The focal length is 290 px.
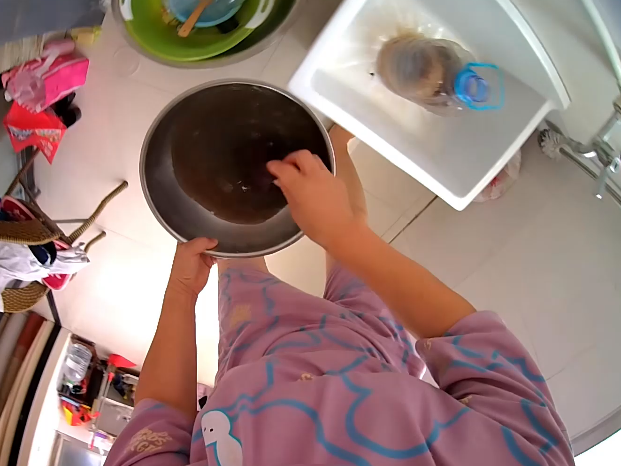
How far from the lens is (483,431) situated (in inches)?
5.80

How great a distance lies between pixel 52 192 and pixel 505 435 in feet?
5.007

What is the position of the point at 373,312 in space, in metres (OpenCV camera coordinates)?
(0.120, 0.143, 0.509)

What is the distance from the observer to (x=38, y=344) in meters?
1.475

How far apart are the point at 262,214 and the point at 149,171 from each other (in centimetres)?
20.5

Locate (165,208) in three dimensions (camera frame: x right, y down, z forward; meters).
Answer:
(-0.227, -0.042, 0.414)

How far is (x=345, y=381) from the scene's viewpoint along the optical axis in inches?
8.91

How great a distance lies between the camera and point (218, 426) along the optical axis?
0.173m

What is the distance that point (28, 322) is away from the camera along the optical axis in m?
1.657

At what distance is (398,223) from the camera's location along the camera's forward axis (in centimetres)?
125.0

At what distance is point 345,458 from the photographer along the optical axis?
0.480 feet

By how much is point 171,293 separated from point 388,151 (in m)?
0.465

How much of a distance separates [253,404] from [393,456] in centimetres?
12.0

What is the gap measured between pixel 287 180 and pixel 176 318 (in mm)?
254

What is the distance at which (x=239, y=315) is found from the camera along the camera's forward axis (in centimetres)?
52.3

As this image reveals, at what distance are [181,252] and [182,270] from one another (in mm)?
29

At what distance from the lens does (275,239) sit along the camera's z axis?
499mm

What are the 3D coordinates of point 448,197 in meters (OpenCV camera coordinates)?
(0.310, -0.084, 0.591)
